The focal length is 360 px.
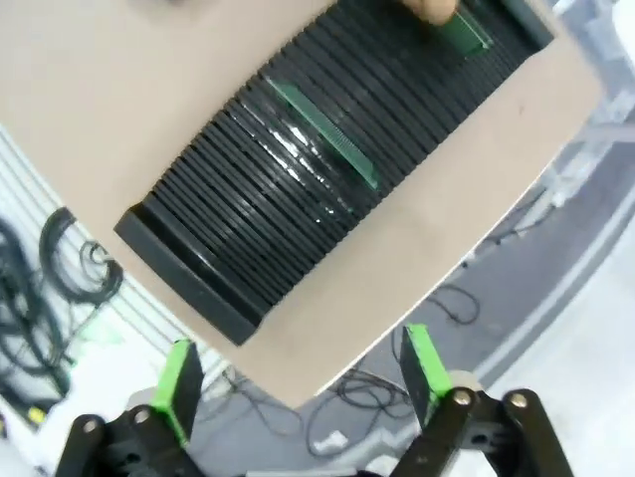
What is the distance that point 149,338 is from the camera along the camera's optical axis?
54.7 centimetres

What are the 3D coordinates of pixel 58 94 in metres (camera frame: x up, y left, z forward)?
(0.178, 0.315, 0.335)

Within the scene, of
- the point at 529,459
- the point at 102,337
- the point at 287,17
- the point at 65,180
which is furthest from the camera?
the point at 102,337

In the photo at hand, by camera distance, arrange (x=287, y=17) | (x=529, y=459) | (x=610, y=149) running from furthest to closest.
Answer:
(x=610, y=149), (x=287, y=17), (x=529, y=459)

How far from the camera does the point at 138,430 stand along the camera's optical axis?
0.083 meters

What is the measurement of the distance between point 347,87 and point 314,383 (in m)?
0.335

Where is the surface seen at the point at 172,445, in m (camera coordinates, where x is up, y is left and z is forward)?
(-0.055, 0.039, 0.080)

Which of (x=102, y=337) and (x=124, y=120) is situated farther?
(x=102, y=337)

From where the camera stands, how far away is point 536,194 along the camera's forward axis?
4.287 feet

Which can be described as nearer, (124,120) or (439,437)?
(439,437)

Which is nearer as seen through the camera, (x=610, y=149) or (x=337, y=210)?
(x=337, y=210)

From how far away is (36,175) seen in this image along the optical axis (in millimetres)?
494

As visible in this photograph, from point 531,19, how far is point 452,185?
8.27 inches

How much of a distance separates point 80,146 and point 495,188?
0.479 meters

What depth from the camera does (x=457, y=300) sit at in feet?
4.583

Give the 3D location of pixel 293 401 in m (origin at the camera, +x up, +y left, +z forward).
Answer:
(-0.204, 0.031, 0.422)

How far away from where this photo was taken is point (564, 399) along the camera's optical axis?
1.032 m

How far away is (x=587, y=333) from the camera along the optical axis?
1147mm

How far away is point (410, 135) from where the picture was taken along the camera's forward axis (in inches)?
13.32

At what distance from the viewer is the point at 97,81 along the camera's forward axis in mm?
335

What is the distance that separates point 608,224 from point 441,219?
5.183ft

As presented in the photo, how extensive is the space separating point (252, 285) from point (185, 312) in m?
0.096

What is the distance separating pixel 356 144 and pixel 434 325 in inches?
49.29
